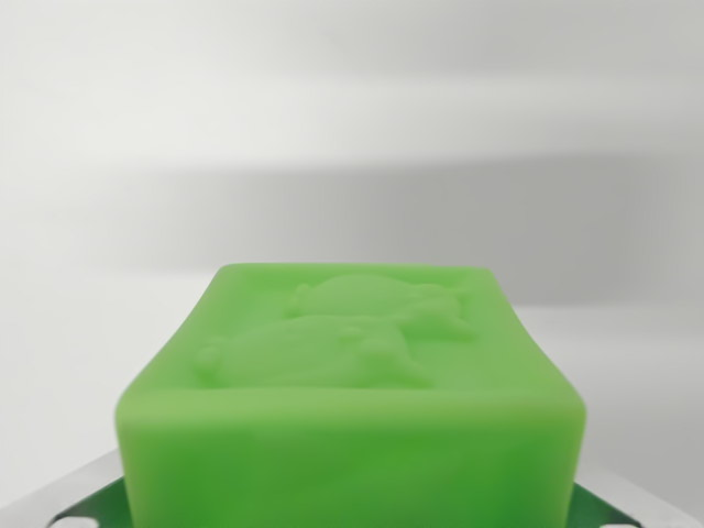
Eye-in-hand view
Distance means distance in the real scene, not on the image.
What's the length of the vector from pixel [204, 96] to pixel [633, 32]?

Approx. 154 millimeters.

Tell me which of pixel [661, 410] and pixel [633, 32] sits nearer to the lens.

Pixel [633, 32].

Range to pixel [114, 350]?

Approx. 232 millimeters.

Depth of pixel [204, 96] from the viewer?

Approx. 203 millimeters.

